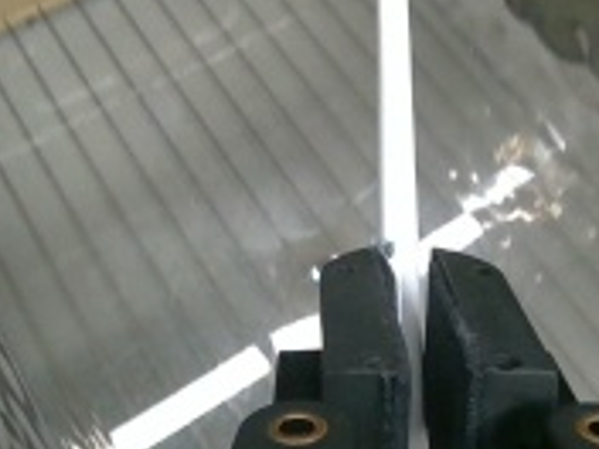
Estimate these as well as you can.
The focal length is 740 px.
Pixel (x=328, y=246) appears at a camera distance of 191 millimeters.
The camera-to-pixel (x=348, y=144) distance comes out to 204 millimeters.
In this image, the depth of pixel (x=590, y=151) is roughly 196 millimeters.
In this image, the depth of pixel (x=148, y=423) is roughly 174 millimeters.
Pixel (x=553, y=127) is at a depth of 202 millimeters.
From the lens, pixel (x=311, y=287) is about 187 millimeters away.
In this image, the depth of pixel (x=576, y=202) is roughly 194 millimeters.
